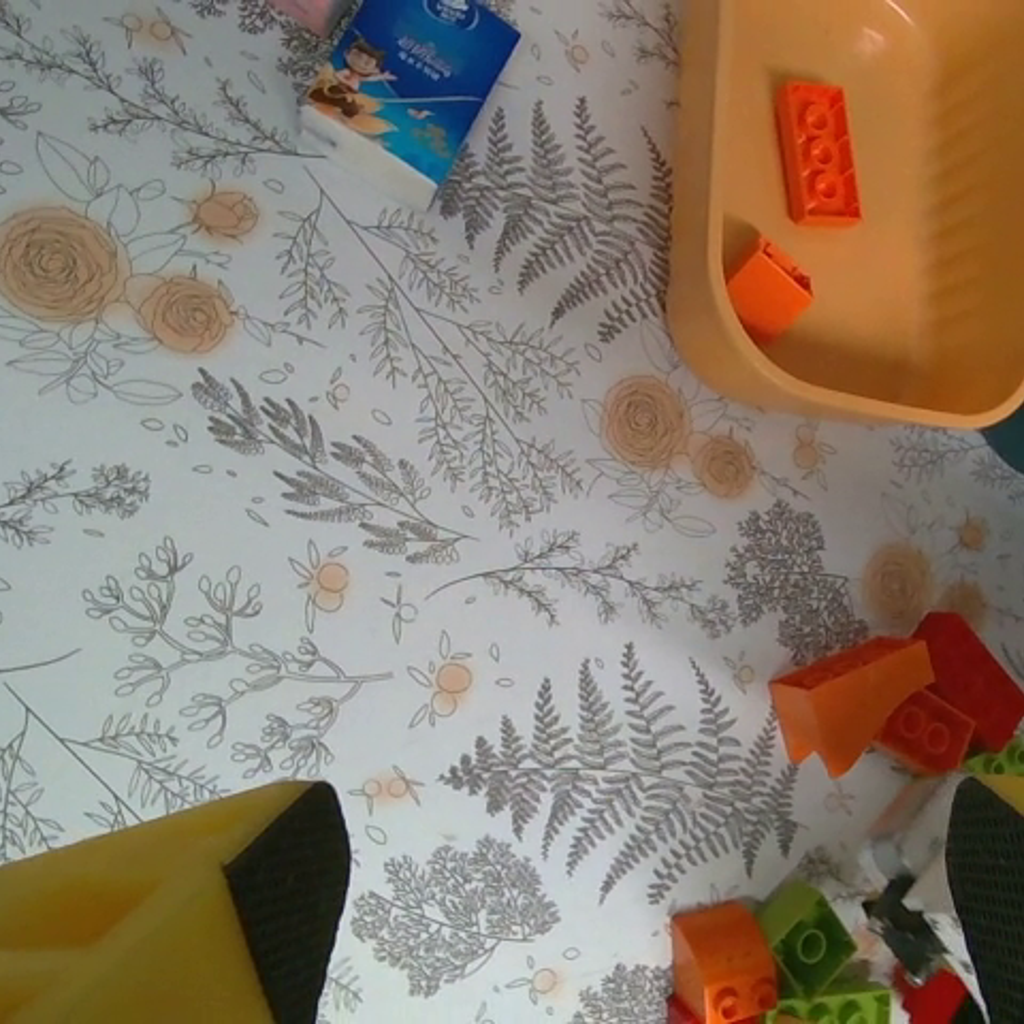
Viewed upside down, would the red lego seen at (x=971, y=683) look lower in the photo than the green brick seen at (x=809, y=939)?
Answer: yes
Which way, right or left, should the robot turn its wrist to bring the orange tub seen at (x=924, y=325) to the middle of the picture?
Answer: right
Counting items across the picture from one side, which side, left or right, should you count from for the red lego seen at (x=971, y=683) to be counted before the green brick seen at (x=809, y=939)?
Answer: right
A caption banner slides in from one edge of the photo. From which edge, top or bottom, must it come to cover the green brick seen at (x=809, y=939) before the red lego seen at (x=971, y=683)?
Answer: bottom
